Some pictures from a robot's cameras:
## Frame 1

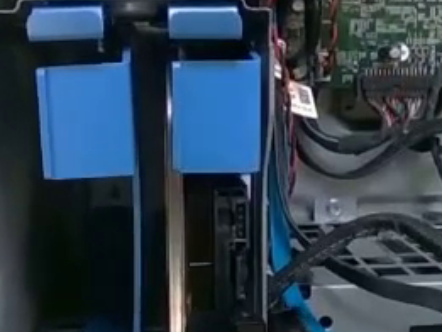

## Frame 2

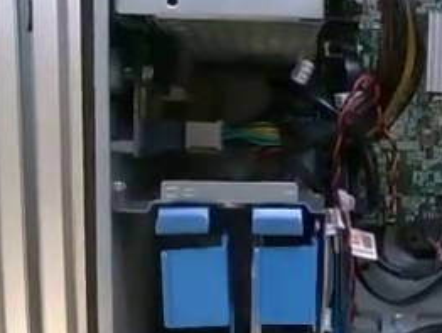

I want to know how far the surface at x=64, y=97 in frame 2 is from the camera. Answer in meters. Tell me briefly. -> Roughly 0.377 meters from the viewpoint.
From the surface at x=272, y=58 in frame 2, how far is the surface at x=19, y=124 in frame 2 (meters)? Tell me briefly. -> It's about 0.151 meters.
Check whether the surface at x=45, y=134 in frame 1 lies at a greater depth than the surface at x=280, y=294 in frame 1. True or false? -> False
